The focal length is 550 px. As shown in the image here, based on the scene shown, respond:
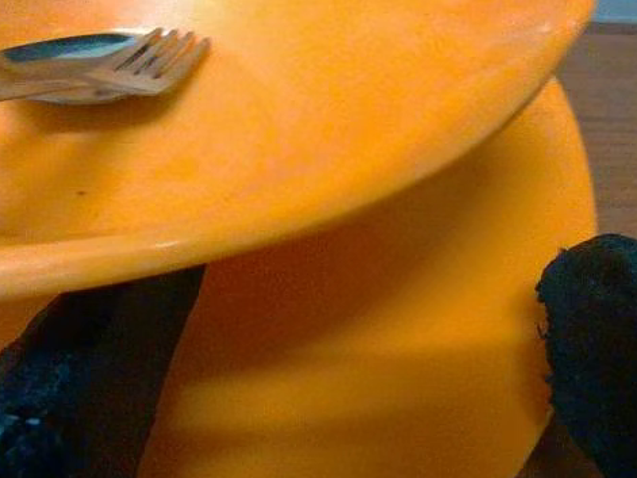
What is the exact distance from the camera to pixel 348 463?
3.48 inches

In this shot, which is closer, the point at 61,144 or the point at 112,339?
the point at 112,339

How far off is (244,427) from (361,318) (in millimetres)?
29

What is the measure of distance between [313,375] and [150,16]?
121mm

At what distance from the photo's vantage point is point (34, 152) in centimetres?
12.8

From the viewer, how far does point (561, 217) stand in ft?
0.39

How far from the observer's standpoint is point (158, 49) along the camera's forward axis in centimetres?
14.7

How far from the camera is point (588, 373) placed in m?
0.08

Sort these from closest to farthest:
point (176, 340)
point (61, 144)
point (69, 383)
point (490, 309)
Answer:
point (69, 383) → point (176, 340) → point (490, 309) → point (61, 144)

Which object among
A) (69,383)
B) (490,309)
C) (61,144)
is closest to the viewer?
(69,383)

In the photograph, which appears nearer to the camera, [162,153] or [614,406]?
[614,406]

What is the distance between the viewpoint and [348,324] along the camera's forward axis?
10.3 cm

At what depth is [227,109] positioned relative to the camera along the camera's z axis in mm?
141

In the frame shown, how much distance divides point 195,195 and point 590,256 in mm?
81

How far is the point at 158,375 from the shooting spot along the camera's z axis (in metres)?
0.08

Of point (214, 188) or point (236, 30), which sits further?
point (236, 30)

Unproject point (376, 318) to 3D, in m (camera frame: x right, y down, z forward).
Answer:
(0.011, 0.015, 0.104)

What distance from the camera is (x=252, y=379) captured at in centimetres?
9.6

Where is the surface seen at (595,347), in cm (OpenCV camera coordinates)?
(4.1, 1.6, 8.0)

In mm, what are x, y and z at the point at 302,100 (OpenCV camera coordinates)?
(-4, -35, 137)

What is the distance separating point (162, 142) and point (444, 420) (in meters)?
0.09

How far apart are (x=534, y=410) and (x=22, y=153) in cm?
12.3
